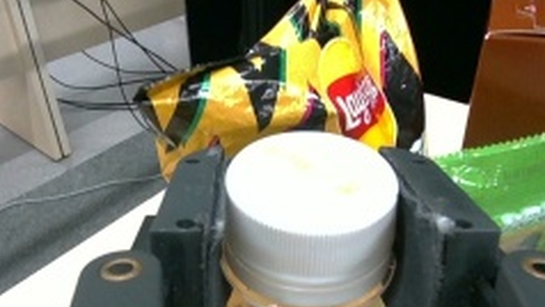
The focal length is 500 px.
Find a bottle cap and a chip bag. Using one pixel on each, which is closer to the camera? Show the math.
Bottle cap: at (310, 182), depth ≈ 8.8 cm
Chip bag: at (326, 76), depth ≈ 20.1 cm
Depths: 8.8 < 20.1
Answer: bottle cap
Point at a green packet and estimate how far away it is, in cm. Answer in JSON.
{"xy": [523, 177], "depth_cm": 19.0}
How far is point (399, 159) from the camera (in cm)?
10.0
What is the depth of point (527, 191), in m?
0.19
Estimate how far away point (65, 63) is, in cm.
213.5
